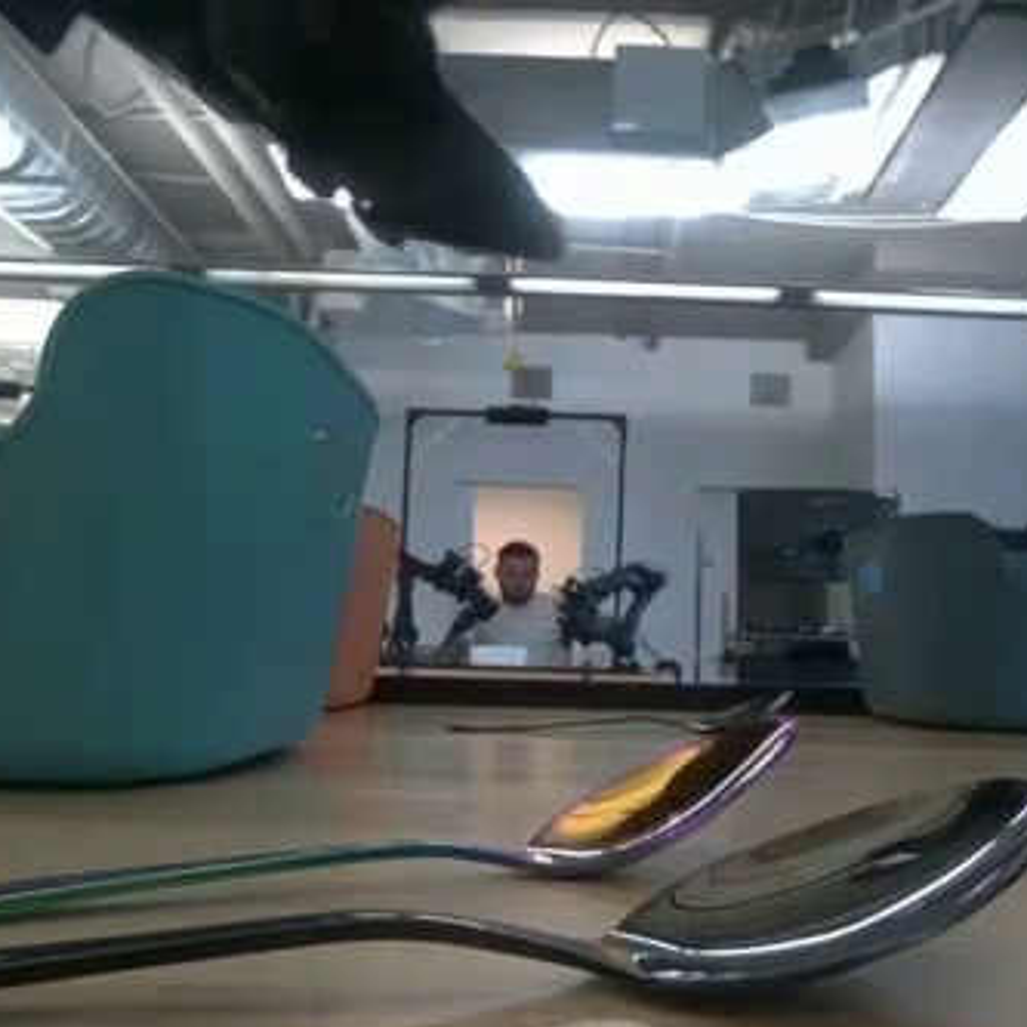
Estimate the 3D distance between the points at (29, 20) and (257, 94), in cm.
15.2
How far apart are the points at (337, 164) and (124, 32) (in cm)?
10.9
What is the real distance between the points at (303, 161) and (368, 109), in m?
0.059
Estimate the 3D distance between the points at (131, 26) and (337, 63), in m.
0.096
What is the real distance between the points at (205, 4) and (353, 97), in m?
0.053
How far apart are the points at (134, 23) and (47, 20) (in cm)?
4.6
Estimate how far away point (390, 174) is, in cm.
33.5
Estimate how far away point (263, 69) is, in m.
0.277
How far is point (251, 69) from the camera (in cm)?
27.4
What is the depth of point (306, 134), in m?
0.370
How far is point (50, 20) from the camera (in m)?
0.372
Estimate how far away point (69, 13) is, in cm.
37.8
